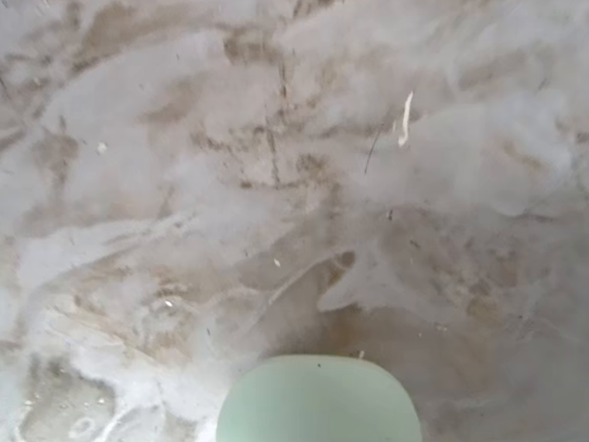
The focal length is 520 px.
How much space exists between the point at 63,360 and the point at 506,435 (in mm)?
151

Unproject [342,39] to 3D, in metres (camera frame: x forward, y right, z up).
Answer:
(0.187, 0.017, 0.062)

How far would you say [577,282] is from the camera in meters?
0.17

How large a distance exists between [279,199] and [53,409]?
0.10 meters

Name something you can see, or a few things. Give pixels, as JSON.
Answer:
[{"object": "charging case", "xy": [317, 435]}]

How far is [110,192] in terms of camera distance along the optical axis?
189mm

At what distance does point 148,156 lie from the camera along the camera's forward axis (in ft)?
0.62

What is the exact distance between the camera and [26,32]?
0.652 ft

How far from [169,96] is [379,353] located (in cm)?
11.4

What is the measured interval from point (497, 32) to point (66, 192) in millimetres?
164

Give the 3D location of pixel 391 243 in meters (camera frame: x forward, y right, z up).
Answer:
(0.178, 0.033, -0.007)

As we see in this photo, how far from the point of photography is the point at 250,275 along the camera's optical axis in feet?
0.59

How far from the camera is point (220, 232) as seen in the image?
184mm

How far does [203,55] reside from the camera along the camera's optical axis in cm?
19.1

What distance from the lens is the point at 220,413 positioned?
163mm

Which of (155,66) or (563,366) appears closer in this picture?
(563,366)

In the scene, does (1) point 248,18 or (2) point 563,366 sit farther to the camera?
(1) point 248,18
